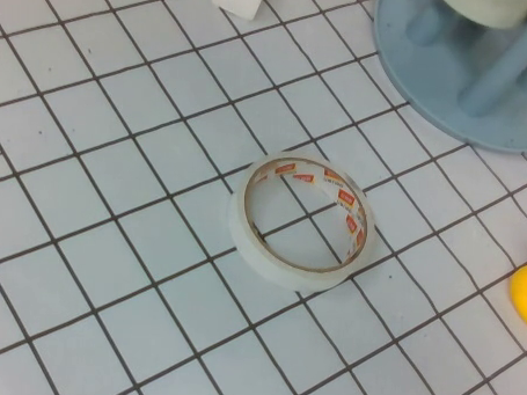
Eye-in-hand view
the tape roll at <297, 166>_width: 86mm
